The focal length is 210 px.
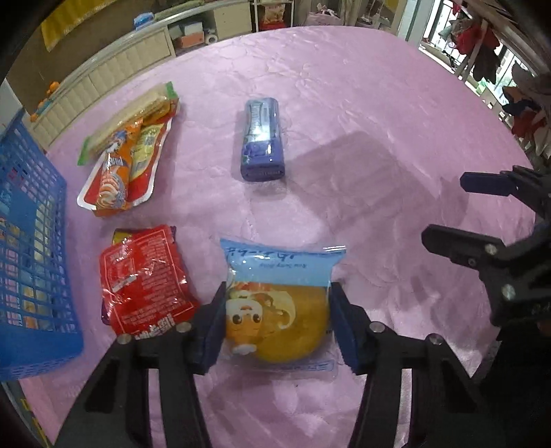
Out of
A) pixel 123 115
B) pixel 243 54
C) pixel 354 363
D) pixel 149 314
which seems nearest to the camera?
pixel 354 363

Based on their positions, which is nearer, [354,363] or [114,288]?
[354,363]

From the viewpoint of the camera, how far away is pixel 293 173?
14.0cm

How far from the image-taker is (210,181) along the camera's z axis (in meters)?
0.138

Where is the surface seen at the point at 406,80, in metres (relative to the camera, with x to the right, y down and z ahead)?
(0.190, -0.225, 0.208)

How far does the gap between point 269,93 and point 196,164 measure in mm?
105

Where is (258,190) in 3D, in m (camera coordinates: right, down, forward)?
(-0.013, -0.027, 0.135)

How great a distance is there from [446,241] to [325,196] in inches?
3.17

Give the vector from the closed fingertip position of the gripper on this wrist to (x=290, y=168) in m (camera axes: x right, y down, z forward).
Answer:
(0.009, -0.079, 0.011)

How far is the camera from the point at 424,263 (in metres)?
0.117

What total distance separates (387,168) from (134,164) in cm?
20.0

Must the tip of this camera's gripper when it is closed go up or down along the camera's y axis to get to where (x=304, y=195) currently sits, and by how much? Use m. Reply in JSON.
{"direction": "up", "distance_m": 0.058}

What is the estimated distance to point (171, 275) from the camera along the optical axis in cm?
11.1

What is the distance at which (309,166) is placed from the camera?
142 millimetres

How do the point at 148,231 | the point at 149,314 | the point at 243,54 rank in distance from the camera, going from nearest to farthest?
the point at 149,314 → the point at 148,231 → the point at 243,54

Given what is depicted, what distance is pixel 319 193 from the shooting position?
13.4 cm

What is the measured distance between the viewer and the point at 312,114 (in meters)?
0.163

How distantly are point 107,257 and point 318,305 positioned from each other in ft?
0.438

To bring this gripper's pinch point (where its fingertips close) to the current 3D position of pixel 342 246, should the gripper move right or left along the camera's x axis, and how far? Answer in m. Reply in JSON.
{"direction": "right", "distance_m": 0.038}

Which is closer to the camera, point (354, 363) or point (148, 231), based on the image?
point (354, 363)

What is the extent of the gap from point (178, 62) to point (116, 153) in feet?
0.745

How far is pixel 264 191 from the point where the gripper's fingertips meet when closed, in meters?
0.062

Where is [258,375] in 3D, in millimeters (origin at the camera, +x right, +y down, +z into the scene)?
(-11, 78, 96)

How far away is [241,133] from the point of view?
0.507 feet

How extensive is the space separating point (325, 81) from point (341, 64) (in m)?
0.068

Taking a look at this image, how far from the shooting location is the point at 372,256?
11.9cm

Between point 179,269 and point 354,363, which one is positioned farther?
point 179,269
